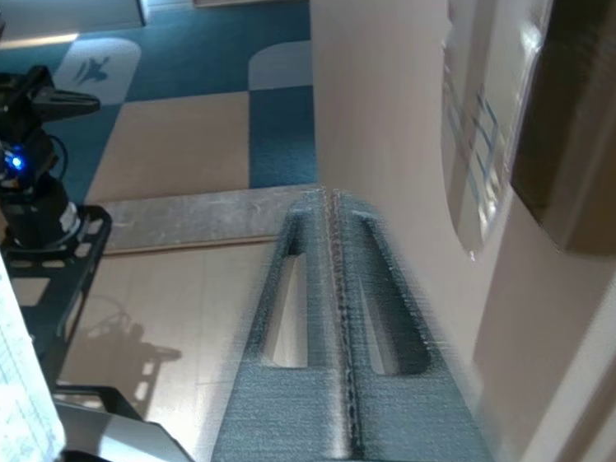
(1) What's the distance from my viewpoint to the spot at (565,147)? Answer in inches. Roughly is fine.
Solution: 8 in
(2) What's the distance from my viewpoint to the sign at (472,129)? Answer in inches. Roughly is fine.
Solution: 7 in
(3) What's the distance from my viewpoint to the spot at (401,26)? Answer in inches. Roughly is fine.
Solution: 17 in
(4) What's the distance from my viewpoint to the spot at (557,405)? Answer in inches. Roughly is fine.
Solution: 10 in
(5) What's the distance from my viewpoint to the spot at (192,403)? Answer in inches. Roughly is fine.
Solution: 44 in
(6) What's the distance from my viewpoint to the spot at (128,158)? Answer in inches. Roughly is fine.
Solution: 74 in
